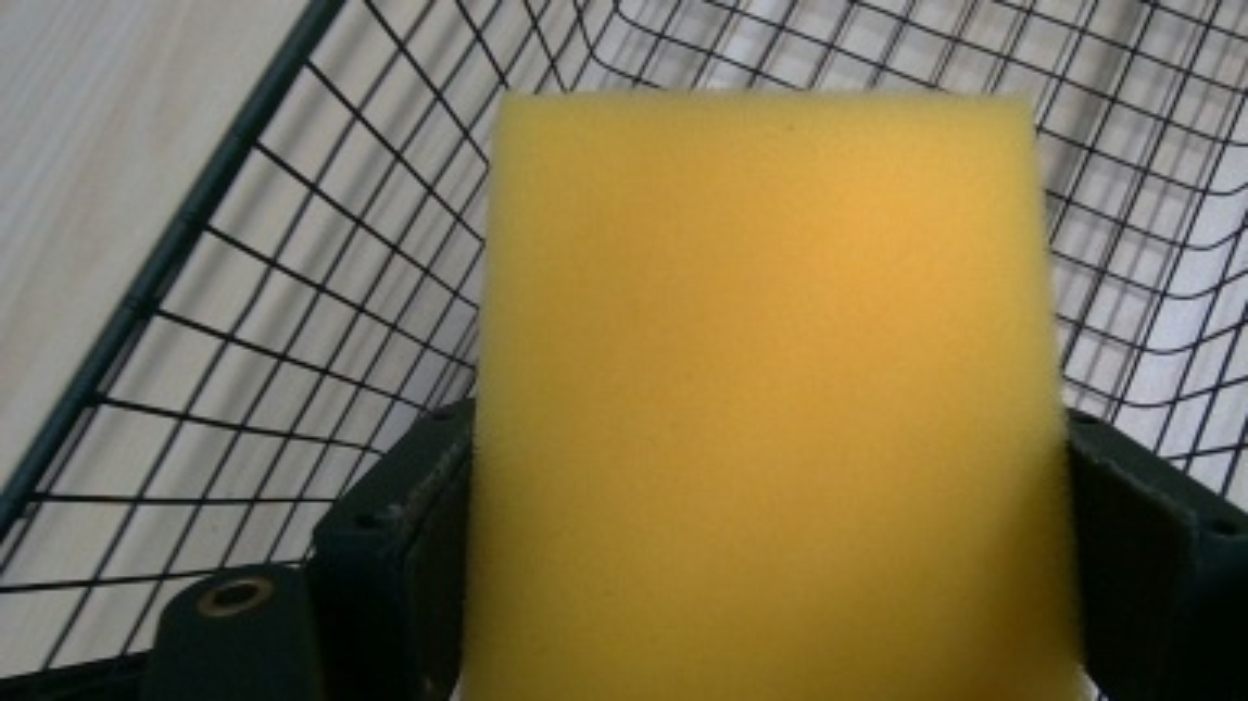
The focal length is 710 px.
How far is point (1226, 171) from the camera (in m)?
0.157
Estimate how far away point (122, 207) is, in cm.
17.6
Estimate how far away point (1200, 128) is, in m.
0.158
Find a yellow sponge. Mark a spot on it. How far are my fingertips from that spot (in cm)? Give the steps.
Where the fingertips would meet: pixel (755, 432), depth ~ 11.2 cm
Yellow sponge: pixel (770, 608), depth ~ 7.6 cm
Forward = object depth - fingertip depth = 7.6 - 11.2 = -3.6 cm
Right of the fingertips ~ -0.2 cm
Down from the fingertips ~ 1.7 cm
Total distance = sqrt(forward**2 + right**2 + down**2) = sqrt((-3.6)**2 + (-0.2)**2 + 1.7**2) = 4.0 cm
